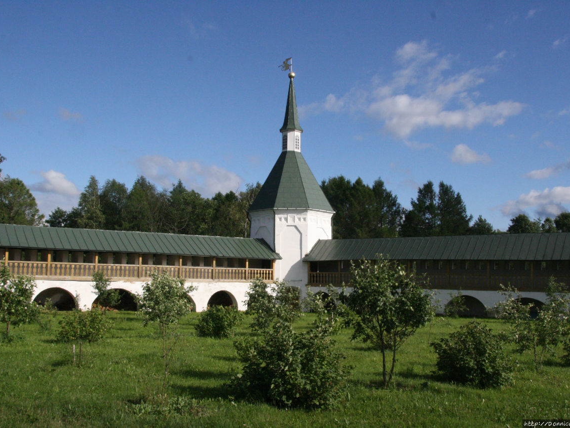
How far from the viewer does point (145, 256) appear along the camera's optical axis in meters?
25.4

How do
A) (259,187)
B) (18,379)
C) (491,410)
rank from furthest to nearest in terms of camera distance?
(259,187) → (18,379) → (491,410)

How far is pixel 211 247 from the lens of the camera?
26.2 meters

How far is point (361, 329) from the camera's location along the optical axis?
980 cm

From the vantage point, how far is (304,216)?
28.6 meters

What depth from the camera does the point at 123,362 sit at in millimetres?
11559

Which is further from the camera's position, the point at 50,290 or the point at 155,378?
the point at 50,290

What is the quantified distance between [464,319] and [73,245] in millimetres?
16117

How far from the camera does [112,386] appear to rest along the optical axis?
31.1 feet

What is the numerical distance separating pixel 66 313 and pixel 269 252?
1116cm

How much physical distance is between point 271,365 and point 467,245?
721 inches

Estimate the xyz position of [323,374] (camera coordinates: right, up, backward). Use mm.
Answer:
(586, -2465, -8329)

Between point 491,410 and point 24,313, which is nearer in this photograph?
point 491,410

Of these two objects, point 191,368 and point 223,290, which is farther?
point 223,290

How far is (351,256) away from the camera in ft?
88.4

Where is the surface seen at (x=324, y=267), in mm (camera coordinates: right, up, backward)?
(2148, -2944, -29741)

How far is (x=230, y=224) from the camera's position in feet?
149

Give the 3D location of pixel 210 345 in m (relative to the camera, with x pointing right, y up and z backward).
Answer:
(-1.97, -3.50, -14.44)

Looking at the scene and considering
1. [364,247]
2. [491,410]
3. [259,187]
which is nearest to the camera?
[491,410]

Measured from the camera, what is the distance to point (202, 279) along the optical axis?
25.4 m

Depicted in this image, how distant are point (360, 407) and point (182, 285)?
436 centimetres

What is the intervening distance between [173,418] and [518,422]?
4.88 metres

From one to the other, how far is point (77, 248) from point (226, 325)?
9.24 meters
